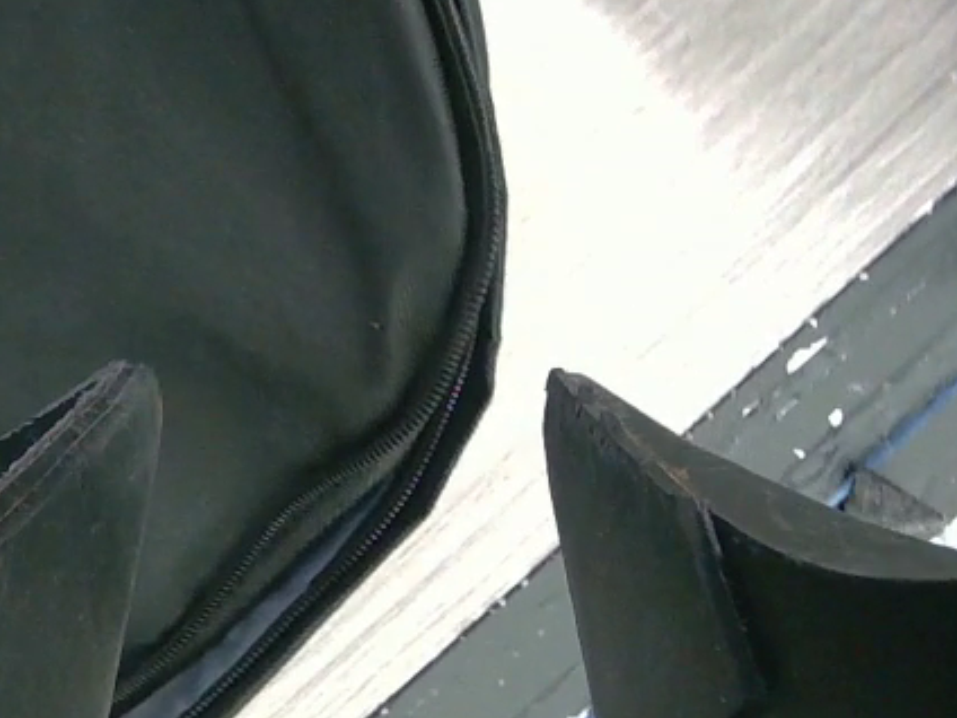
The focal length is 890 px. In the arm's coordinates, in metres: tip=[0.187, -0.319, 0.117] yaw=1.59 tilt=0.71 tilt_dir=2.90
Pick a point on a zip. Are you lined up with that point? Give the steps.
Zip: at (436, 405)
Spot straight below the gripper: (279, 273)
Gap right in the picture ~ 0.043 m
Gap up in the picture ~ -0.040 m
Picture right, in the arm's axes = (cos(yaw), sin(yaw)) = (cos(1.59), sin(1.59)) = (-0.019, 1.000)
Picture up, in the arm's axes = (-sin(yaw), cos(yaw)) = (-1.000, -0.019)
Move = gap right * picture right + gap up * picture up = 0.043 * (-0.019, 1.000) + (-0.040) * (-1.000, -0.019) = (0.039, 0.044) m
New position = tip + move = (0.187, -0.319) + (0.039, 0.044) = (0.226, -0.275) m
Length of the move = sqrt(0.039**2 + 0.044**2) = 0.059 m
Lined up (within 0.02 m)? 0.059 >= 0.02, so no
